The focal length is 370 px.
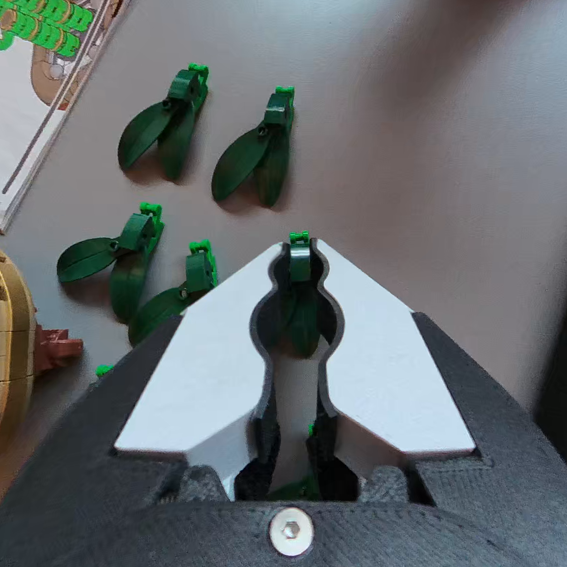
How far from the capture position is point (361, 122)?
165mm

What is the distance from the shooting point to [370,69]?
0.547 feet

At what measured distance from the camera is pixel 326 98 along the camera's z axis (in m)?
0.168

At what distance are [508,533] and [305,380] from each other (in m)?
0.107

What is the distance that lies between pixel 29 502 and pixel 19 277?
9.9cm

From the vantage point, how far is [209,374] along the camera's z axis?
8.0 centimetres

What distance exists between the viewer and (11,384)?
125 mm

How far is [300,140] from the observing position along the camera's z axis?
0.167 meters

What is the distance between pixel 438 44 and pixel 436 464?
0.595 feet

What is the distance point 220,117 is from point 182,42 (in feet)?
0.142

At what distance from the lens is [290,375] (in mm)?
157

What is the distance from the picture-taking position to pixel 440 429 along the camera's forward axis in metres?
0.066

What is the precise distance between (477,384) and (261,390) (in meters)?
0.045

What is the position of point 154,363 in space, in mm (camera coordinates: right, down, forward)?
(-28, 18, 83)

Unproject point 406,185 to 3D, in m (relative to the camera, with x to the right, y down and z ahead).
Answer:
(0.055, -0.044, 0.160)

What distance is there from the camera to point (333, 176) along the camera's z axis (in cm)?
16.4

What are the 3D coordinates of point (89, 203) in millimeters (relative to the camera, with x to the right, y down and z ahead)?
(-90, -37, 175)
